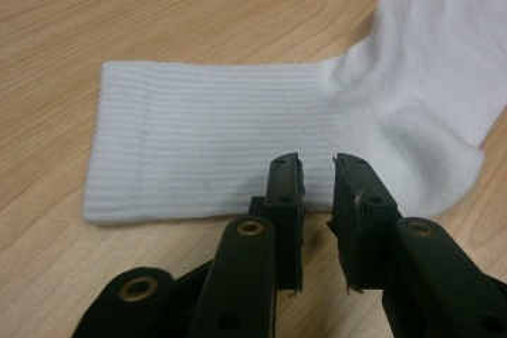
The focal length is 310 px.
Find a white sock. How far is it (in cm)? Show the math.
Position in the image: (399, 102)
Endpoints: (99, 114), (505, 105)
Size in the image = √((505 − 99)² + (114 − 105)²) = 406 px
Actual size ≈ 18.1 cm
Depth = focal length × actual size / size in the image = 310 × 18.1 / 406 = 13.8 cm
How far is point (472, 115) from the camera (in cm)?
14.0
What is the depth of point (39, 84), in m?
0.136
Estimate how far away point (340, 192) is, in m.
0.091
